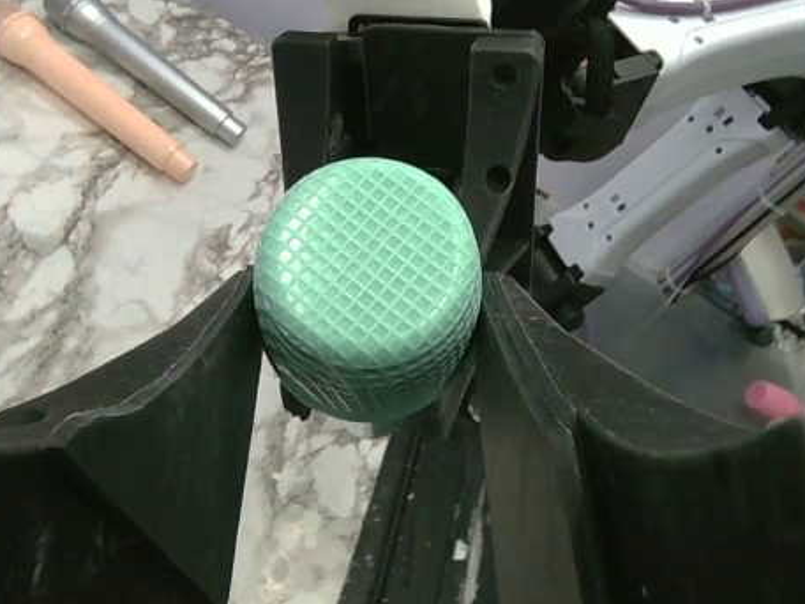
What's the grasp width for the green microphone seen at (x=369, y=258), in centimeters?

Best guess: 3.8 centimeters.

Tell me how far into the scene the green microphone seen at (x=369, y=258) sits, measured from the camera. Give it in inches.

It's 4.4 inches away.

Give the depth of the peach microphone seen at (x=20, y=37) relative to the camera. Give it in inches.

Depth: 23.9 inches.

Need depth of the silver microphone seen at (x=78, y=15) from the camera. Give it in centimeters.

It's 67.0 centimeters away.

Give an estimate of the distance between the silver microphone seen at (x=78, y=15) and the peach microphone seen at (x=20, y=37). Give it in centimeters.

The distance is about 7.6 centimeters.

